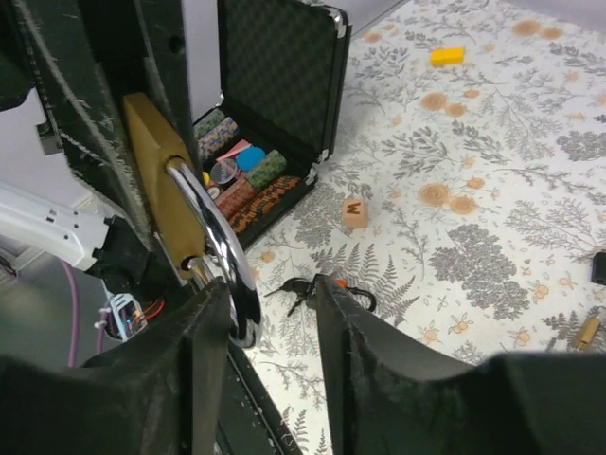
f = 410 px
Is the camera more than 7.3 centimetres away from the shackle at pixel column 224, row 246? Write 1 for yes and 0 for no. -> 1
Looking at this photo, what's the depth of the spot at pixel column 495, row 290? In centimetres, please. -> It's roughly 48.8 centimetres from the lens.
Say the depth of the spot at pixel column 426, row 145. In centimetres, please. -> It's about 62.8 centimetres away.
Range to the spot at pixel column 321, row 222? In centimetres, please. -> It's 60.8 centimetres away.
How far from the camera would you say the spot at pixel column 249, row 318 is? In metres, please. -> Somewhere near 0.131 metres.
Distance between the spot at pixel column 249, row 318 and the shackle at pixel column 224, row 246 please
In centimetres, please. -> Roughly 2.4 centimetres.
